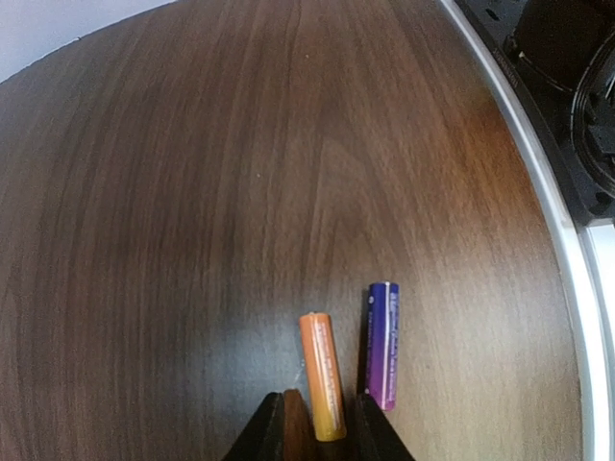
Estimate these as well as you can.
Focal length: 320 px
In this image, the depth of the metal rail is roughly 12.6cm.
The range from the camera to the orange battery located at x=322, y=376 is 9.8cm.
The orange battery located at x=322, y=376 is roughly 1.1cm across.
Along the camera's viewing axis, the purple battery located at x=381, y=343 is 10.1cm out.
